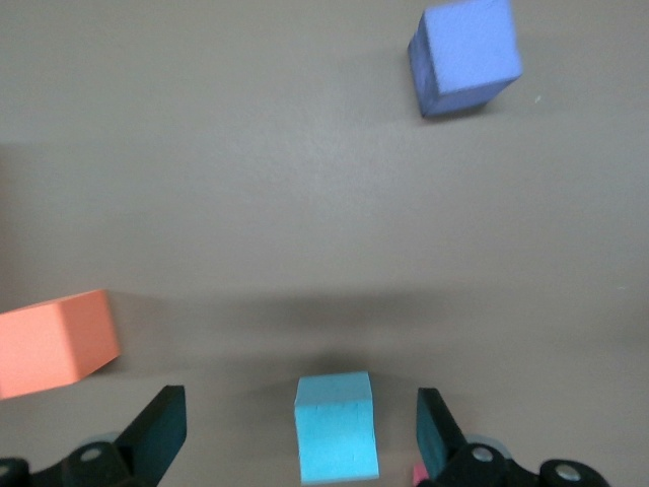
Give me the range from the camera to point <109, 259>.
[A] 34 cm [B] 58 cm [C] 99 cm

[A]

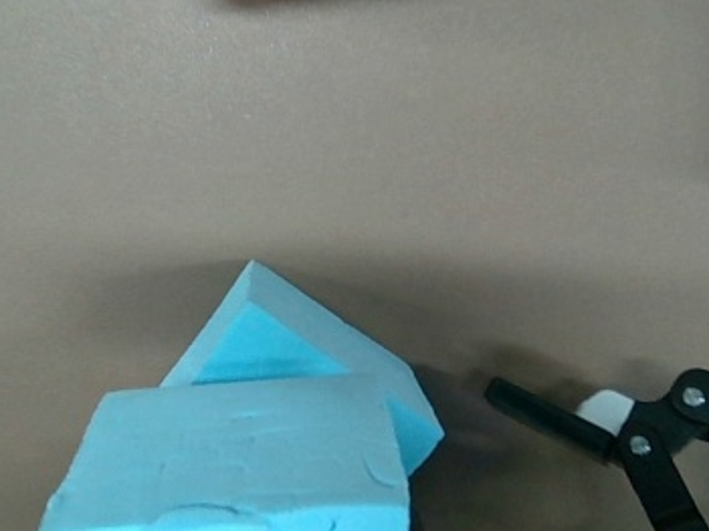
Give me the range from the camera to point <33, 124>.
[A] 34 cm [B] 23 cm

[B]

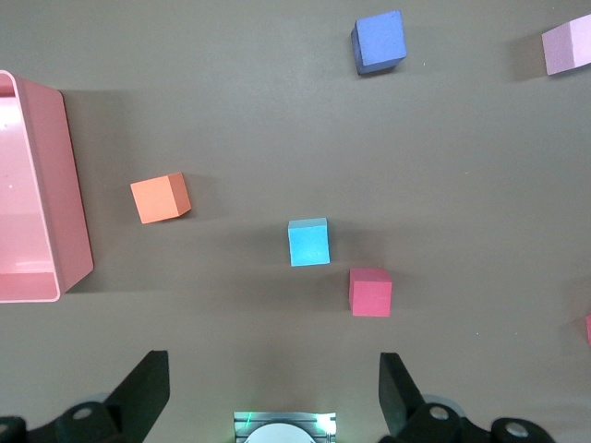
Give me the range from the camera to point <198, 262>.
[A] 103 cm [B] 174 cm [C] 36 cm [D] 61 cm

[D]

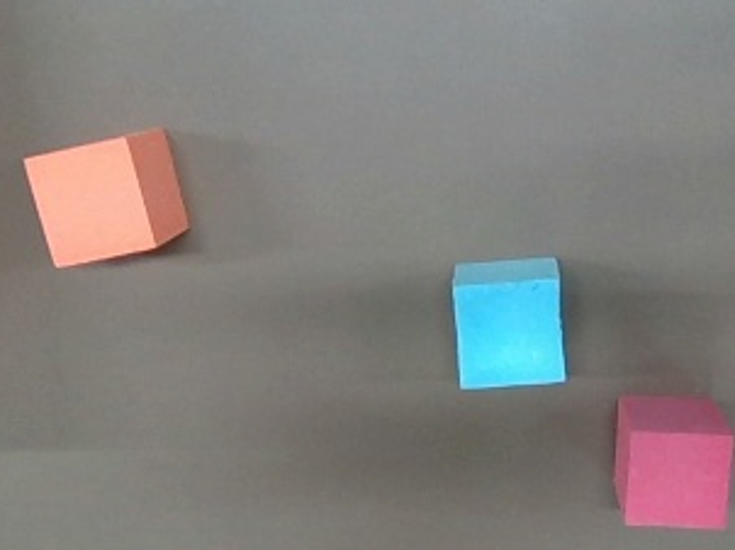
Give me the range from the camera to point <670, 220>.
[A] 55 cm [B] 35 cm

[A]

